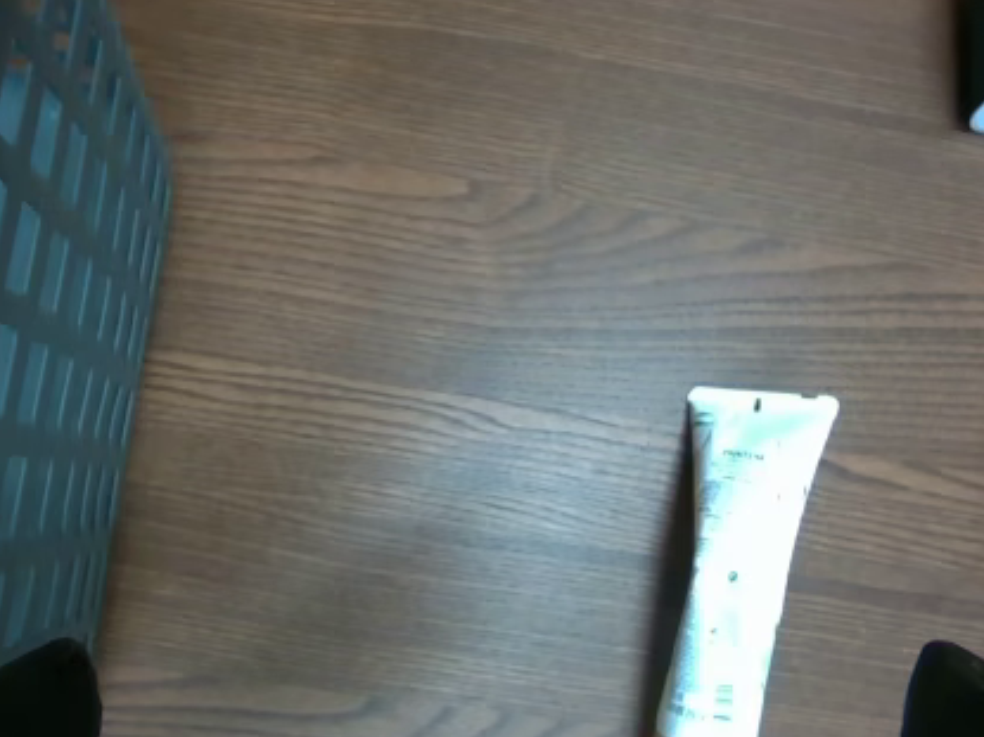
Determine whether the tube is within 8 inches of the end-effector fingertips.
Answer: no
